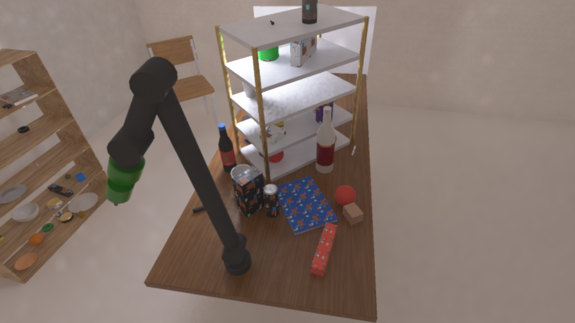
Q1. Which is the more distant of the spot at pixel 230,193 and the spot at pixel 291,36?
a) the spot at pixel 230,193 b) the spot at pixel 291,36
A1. a

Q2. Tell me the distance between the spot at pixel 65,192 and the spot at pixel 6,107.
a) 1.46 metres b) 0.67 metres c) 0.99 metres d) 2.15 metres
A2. b

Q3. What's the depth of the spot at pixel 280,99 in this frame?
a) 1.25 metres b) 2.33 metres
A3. a

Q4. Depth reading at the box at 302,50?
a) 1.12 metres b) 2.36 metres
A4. a

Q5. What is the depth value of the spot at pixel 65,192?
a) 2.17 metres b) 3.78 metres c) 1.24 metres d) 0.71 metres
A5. a

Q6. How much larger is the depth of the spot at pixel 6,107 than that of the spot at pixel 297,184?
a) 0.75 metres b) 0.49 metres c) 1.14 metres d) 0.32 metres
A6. b

